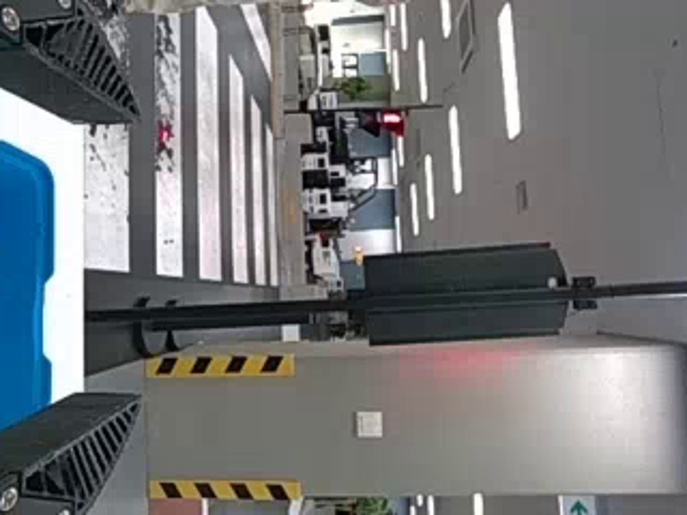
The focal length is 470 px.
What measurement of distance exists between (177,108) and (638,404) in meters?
3.097

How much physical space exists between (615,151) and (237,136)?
319.2cm

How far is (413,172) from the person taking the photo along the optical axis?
21.469 feet

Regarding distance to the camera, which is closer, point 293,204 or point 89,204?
point 89,204

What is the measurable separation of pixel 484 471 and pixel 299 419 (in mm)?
928

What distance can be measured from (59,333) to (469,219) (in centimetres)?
495.0

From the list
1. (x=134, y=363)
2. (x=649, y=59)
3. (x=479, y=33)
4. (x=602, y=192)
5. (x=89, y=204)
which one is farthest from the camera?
(x=479, y=33)

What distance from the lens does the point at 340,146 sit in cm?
673.5

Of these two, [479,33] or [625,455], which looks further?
[479,33]

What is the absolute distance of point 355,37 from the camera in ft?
21.301

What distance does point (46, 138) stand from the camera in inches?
22.24

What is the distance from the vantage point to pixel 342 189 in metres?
6.790

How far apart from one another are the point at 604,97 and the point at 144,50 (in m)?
2.760

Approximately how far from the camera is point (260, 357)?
2.407 m

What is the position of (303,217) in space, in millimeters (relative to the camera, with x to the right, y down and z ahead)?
(-594, -583, 6824)

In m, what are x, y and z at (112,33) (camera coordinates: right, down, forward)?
(-1.139, -1.109, 2.205)

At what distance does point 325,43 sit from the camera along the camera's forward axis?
650.7cm

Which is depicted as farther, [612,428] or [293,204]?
[293,204]

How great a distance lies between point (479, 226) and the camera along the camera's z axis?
15.977ft

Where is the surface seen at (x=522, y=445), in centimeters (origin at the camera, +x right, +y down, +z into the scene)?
(85.9, 90.7, 230.2)

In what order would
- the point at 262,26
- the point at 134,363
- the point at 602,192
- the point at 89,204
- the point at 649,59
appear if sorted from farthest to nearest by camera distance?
1. the point at 262,26
2. the point at 602,192
3. the point at 649,59
4. the point at 134,363
5. the point at 89,204

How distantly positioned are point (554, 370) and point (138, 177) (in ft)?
7.660

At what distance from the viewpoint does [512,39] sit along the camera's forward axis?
13.694ft
